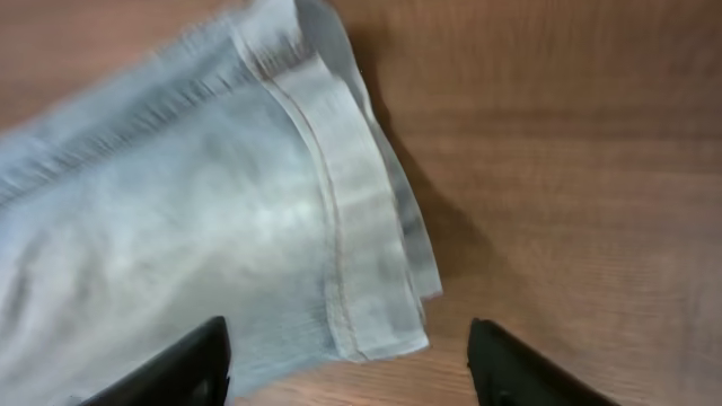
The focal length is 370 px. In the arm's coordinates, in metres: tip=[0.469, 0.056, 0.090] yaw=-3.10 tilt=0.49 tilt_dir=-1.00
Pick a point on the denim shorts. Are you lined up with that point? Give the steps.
Denim shorts: pixel (207, 197)
Going straight down, the gripper lands at: (393, 286)
Error right in the picture ≈ -0.120 m
Error up in the picture ≈ 0.036 m
Picture right, in the arm's axes = (cos(yaw), sin(yaw)) = (cos(-3.10), sin(-3.10)) = (-0.999, -0.042)
Picture up, in the arm's axes = (-sin(yaw), cos(yaw)) = (0.042, -0.999)
Move = error right × picture right + error up × picture up = -0.120 × (-0.999, -0.042) + 0.036 × (0.042, -0.999) = (0.121, -0.031) m
Target = tip + move = (0.469, 0.056) + (0.121, -0.031) = (0.590, 0.025) m
Distance to move = √(0.121² + (-0.031)²) = 0.125 m
Lined up (within 0.02 m)? 0.125 ≥ 0.02, so no
